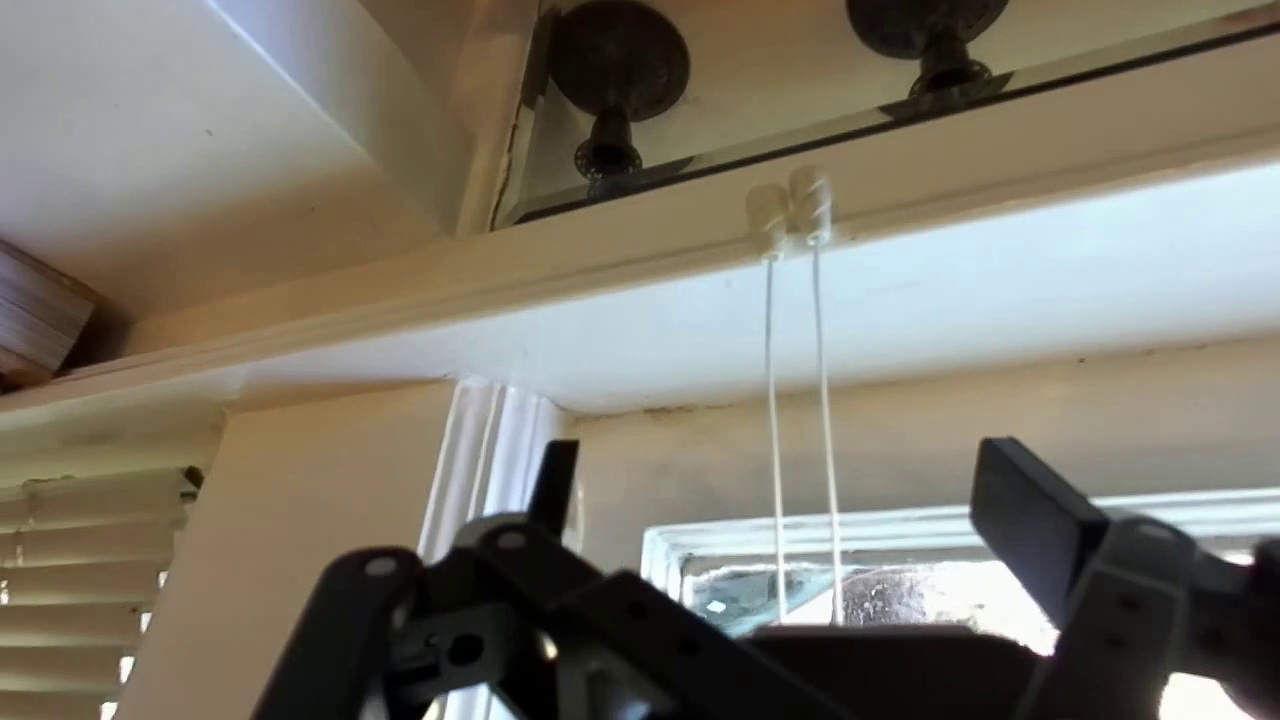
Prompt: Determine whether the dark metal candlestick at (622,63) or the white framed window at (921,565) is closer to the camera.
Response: white framed window

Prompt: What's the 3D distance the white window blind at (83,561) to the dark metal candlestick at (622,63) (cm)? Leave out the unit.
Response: 39.8

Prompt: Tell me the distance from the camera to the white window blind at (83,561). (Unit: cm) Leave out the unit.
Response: 35.4

